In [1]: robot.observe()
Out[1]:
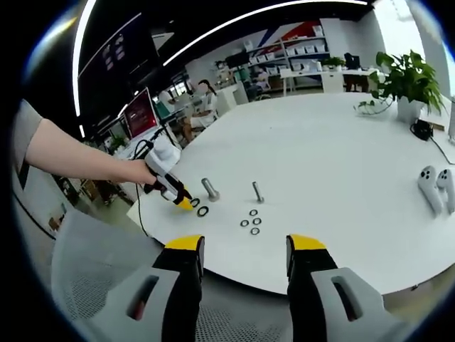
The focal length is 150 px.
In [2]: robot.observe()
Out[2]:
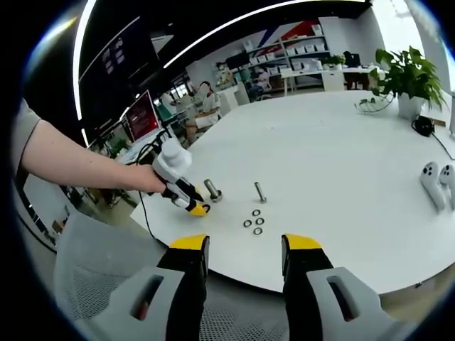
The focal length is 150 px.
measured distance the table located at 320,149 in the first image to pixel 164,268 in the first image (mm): 477
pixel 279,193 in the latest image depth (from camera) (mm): 351
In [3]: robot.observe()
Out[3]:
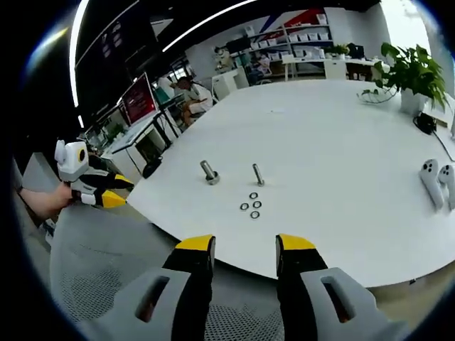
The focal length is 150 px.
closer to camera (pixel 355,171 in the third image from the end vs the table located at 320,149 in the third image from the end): pixel 355,171 in the third image from the end
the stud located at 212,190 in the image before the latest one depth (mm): 390
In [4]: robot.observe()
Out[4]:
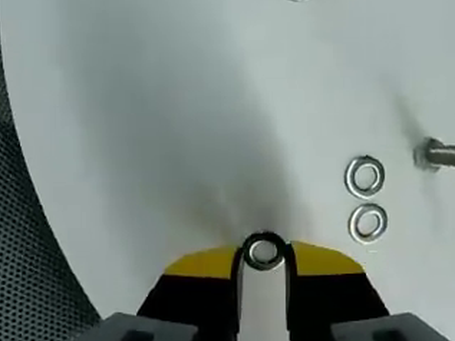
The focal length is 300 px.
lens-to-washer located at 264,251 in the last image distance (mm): 136
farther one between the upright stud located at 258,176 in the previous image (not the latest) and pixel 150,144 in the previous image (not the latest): pixel 150,144 in the previous image (not the latest)
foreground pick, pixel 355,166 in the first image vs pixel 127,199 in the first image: pixel 355,166 in the first image
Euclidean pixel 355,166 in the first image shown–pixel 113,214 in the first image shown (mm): 3320
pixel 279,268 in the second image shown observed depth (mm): 213
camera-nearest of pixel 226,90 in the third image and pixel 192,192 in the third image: pixel 192,192 in the third image
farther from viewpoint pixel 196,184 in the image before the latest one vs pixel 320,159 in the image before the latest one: pixel 196,184 in the image before the latest one
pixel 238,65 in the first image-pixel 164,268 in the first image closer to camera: pixel 164,268 in the first image
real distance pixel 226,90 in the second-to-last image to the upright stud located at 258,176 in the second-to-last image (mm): 3745
